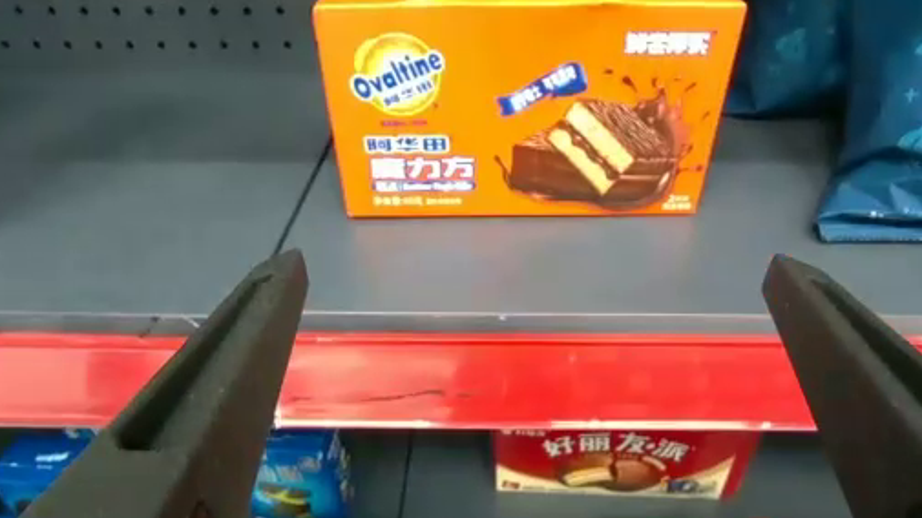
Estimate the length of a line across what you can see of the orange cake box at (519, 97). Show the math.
Physical size ≈ 18.1 cm
Opposite edges: (328, 99), (724, 96)
Size in pixels = √((724 − 328)² + (99 − 96)²) = 396 px
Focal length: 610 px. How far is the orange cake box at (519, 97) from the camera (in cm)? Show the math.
Depth = focal length × physical size ÷ size in pixels = 610 × 18.1 ÷ 396 = 27.9 cm
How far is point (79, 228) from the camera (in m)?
0.300
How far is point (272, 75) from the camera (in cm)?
46.2
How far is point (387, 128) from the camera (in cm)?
27.7
